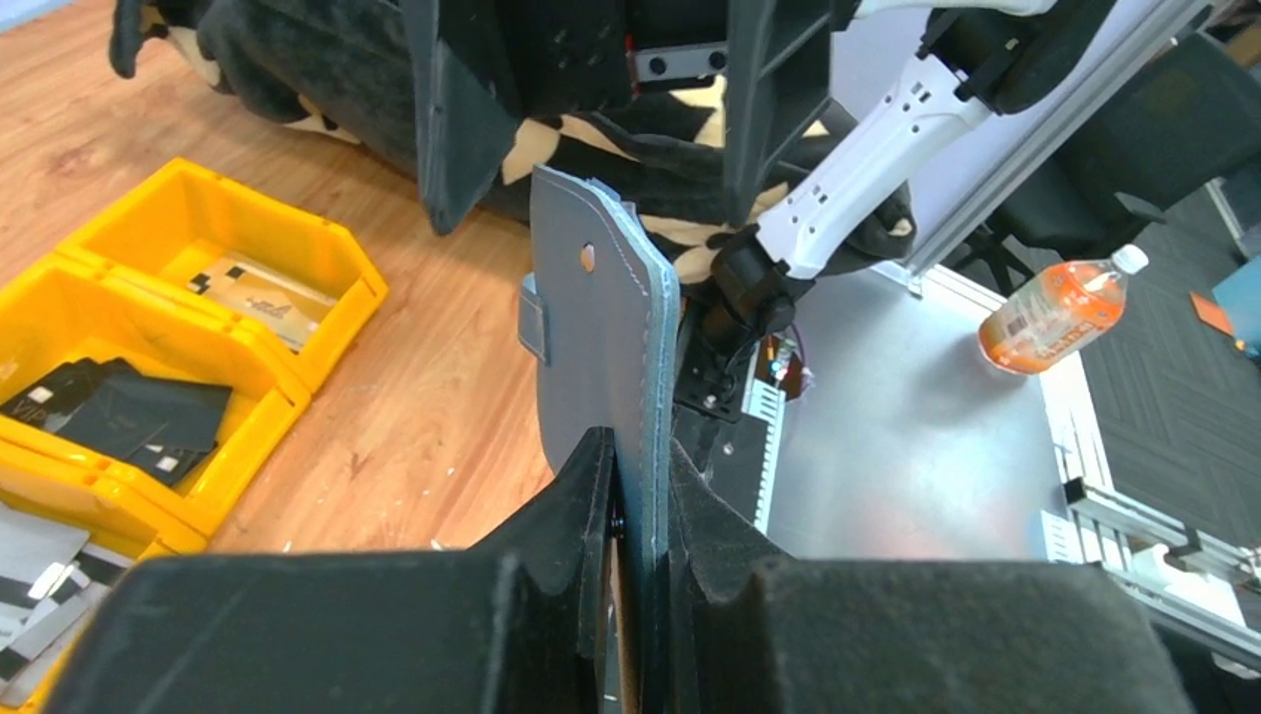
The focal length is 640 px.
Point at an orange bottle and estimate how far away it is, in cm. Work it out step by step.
Location: (1065, 305)
Opposite edges: (1042, 271), (1089, 342)
Apparent size = √((1089 - 1042)² + (342 - 271)²) = 85 px
Real size ≈ 10.3 cm
Depth = focal length · real size / apparent size = 640 · 10.3 / 85 = 77.6 cm
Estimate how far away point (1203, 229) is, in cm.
390.4
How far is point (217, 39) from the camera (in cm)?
47.6
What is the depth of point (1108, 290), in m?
0.74
